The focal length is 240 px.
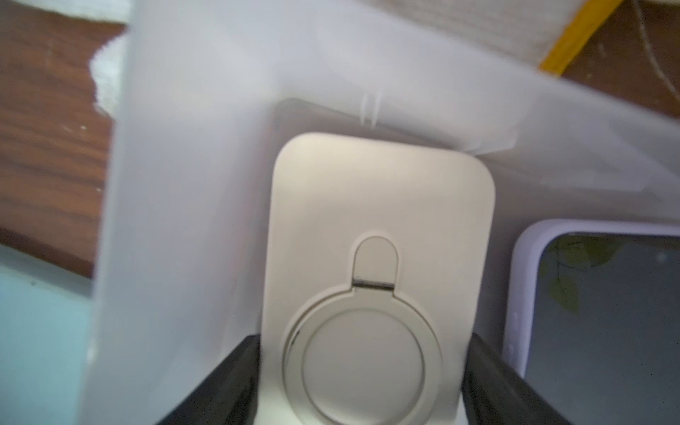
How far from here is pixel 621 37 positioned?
92mm

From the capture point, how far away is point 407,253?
7.6cm

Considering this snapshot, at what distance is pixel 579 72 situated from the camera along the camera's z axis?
93 mm

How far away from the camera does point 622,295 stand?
0.312 ft

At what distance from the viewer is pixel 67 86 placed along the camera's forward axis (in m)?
0.094

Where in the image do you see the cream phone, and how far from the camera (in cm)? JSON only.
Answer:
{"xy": [378, 191], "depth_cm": 7.5}

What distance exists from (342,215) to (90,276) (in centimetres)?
11.3

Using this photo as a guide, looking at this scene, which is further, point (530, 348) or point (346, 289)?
point (530, 348)

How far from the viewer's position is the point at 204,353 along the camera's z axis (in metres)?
0.102

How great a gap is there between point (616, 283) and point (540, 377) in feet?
0.152

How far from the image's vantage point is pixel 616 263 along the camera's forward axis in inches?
3.70

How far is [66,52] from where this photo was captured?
0.093 m

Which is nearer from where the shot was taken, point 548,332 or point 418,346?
point 418,346

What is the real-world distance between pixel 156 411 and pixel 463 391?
12.2 cm

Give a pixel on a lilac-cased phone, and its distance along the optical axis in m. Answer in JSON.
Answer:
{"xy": [589, 324], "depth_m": 0.097}

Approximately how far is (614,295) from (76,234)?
0.221 m

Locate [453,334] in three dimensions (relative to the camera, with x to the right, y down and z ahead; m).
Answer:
(0.035, 0.036, 0.077)

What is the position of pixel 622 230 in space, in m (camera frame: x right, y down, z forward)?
(0.103, 0.006, 0.088)
